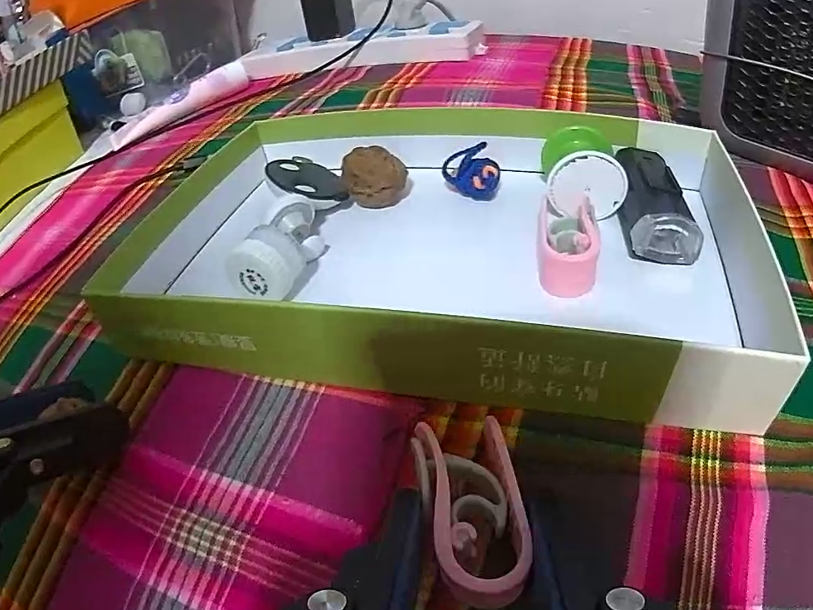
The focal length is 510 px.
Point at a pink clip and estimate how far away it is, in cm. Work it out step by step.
Pixel: (460, 555)
Opposite edges: (432, 522), (521, 502)
Apparent size = sqrt((521 - 432)^2 + (522 - 502)^2) = 91 px
Physical size ≈ 2.1 cm
Distance = focal length * physical size / apparent size = 510 * 2.1 / 91 = 11.8 cm
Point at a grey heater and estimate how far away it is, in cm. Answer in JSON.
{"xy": [804, 44], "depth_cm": 17.9}
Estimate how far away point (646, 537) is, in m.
0.12
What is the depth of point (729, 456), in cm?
13.5
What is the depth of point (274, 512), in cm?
13.3
